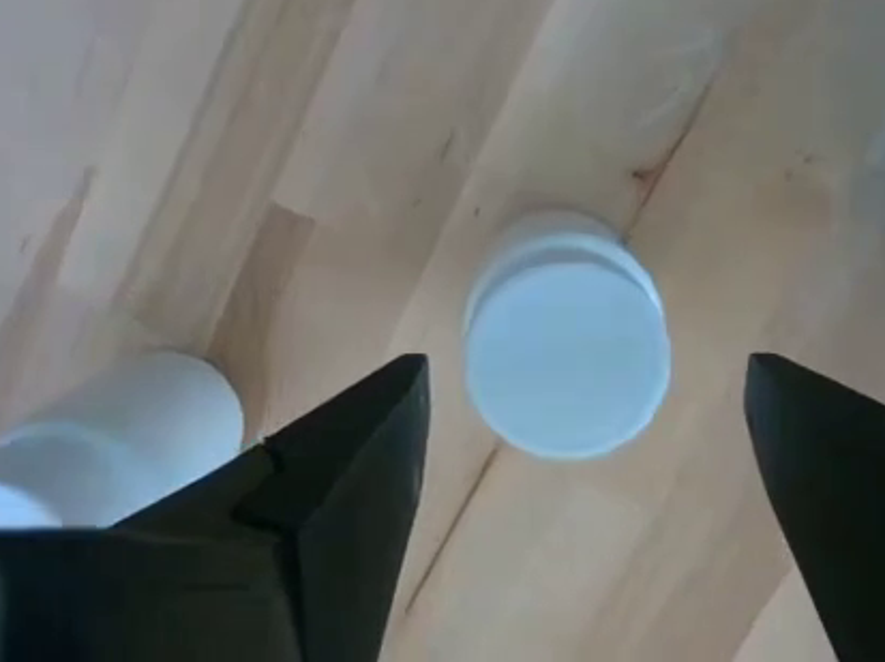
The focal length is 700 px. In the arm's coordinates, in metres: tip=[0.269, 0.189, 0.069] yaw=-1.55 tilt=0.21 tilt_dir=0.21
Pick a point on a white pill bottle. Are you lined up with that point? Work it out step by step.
White pill bottle: at (564, 363)
Going straight down, the gripper lands at: (605, 383)
Error right in the picture: about -0.007 m
Error up in the picture: about 0.004 m
Picture right, in the arm's axes = (cos(yaw), sin(yaw)) = (cos(-1.55), sin(-1.55)) = (0.021, -1.000)
Picture up, in the arm's axes = (-sin(yaw), cos(yaw)) = (1.000, 0.021)
Move = error right * picture right + error up * picture up = -0.007 * (0.021, -1.000) + 0.004 * (1.000, 0.021) = (0.004, 0.007) m
Goal = tip + move = (0.269, 0.189) + (0.004, 0.007) = (0.273, 0.196) m
Length of the move = sqrt(0.004^2 + 0.007^2) = 0.008 m
Lined up (within 0.02 m)? 0.008 < 0.02, so yes
